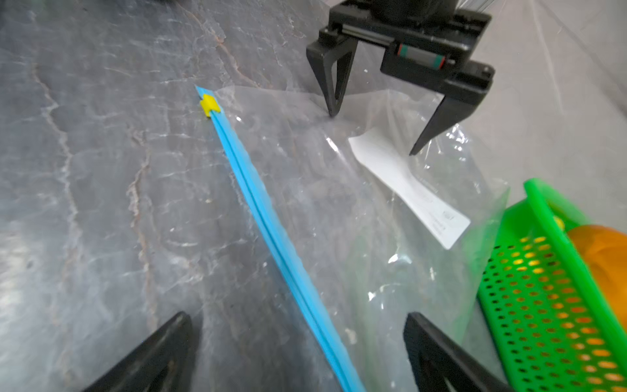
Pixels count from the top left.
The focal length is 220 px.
Query: Should the hand be moved left or right to match up with the yellow slider seen at (x=209, y=105)?
[A] right
[B] left
Result: [B] left
Query: tcp to the yellow slider seen at (x=209, y=105) along the approach axis, how far
[A] 227 mm
[B] 115 mm
Result: [B] 115 mm
Query: How far apart are the jaw tips and the green basket seen at (x=542, y=304)?
[A] 135 mm
[B] 71 mm
[C] 255 mm
[D] 38 mm
Result: [C] 255 mm
